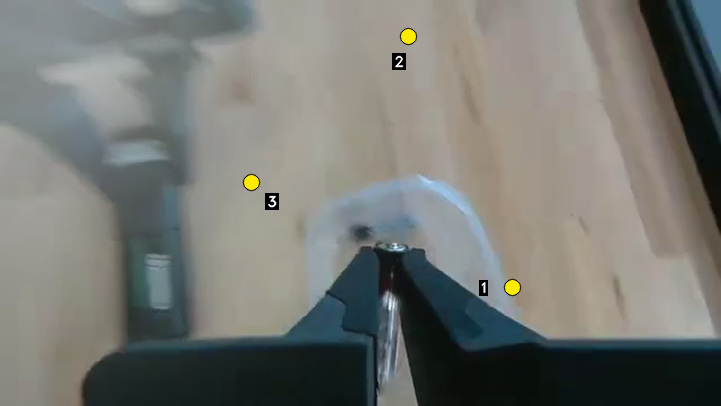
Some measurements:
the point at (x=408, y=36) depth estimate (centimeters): 28.1
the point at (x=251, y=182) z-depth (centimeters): 24.4
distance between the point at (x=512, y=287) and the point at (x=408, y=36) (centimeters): 19.8
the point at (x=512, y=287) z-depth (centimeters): 23.9
